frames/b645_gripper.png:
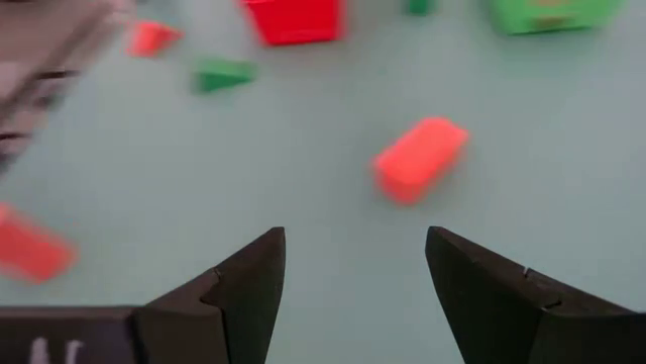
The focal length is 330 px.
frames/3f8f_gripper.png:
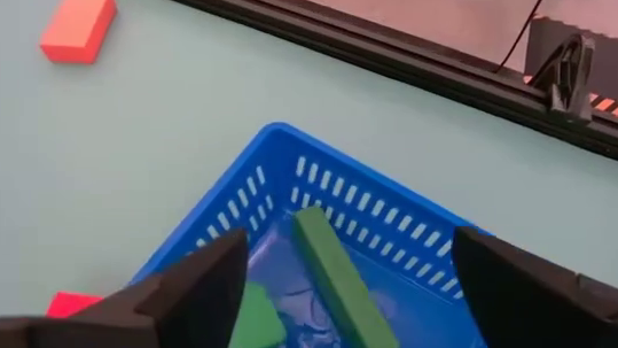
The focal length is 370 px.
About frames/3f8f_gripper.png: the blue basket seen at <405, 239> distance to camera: 174 millimetres
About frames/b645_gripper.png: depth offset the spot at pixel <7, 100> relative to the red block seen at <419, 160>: 135 millimetres
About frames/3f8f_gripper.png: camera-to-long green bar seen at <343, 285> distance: 165 millimetres
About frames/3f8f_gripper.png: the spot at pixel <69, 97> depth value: 239 millimetres
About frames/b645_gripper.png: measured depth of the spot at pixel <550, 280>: 68 millimetres
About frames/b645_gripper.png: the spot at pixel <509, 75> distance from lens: 297 millimetres
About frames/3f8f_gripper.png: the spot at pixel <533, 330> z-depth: 72 millimetres
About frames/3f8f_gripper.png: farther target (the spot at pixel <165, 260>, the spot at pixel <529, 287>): The spot at pixel <165, 260>
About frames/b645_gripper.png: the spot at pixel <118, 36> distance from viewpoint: 413 millimetres
